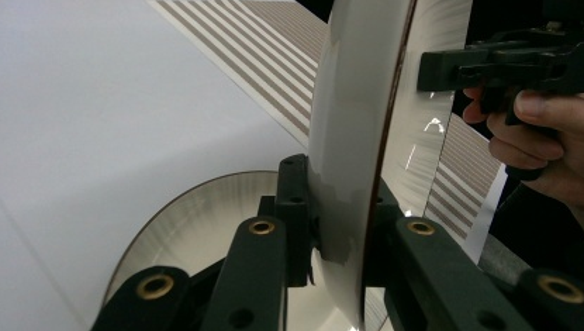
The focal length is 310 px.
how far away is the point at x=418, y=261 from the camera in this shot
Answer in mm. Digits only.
62
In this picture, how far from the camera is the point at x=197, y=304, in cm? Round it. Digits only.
6
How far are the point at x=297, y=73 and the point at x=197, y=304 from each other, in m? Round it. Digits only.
0.35
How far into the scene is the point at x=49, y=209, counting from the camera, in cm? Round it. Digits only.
18
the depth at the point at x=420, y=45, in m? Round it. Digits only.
0.18
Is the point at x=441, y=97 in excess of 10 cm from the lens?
Yes.
